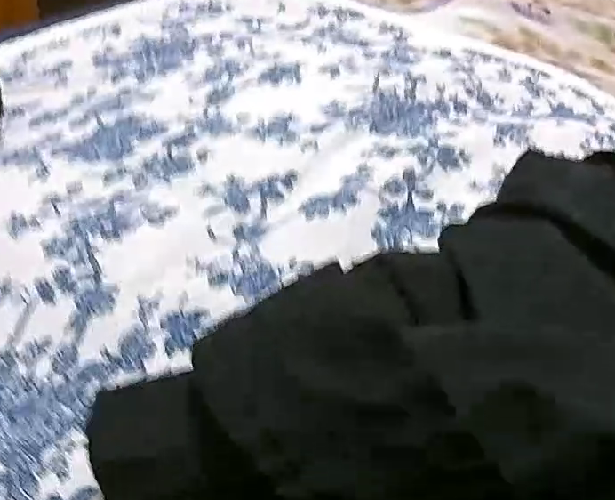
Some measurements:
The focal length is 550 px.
1. How far is point <27, 114> beyond point <28, 404> as seen from the camera (inches)? Round it.
8
2. What's the camera depth reading for point <554, 86> (inches)? Round it.
23
3. which is deeper point <119, 133> or point <52, 397>
point <119, 133>
4. Camera-to-point <222, 249> range (inches)? Round it.
10
